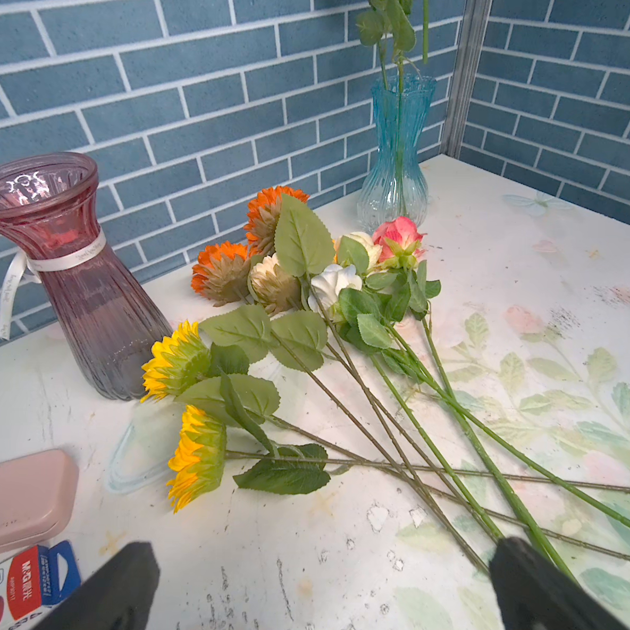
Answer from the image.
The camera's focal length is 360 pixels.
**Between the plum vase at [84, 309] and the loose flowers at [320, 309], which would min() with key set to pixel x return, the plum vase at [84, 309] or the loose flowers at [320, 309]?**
the plum vase

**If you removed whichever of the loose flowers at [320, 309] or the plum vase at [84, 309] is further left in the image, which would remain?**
the loose flowers

